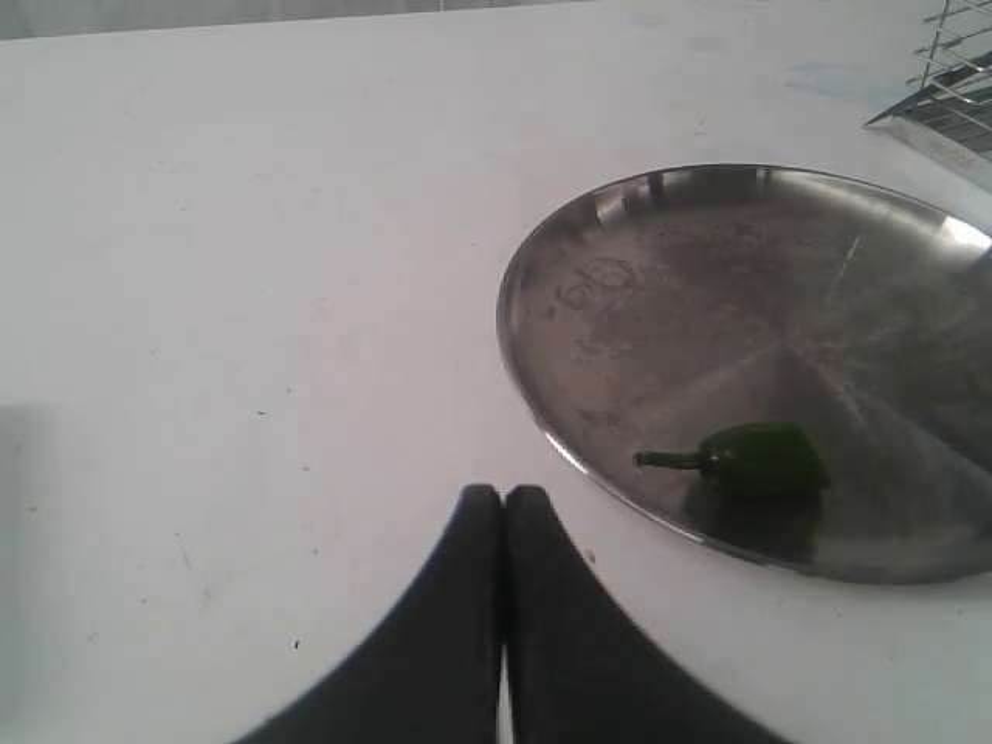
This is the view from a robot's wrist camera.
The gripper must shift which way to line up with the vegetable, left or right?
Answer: right
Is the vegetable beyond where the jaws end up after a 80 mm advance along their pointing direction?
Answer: Yes
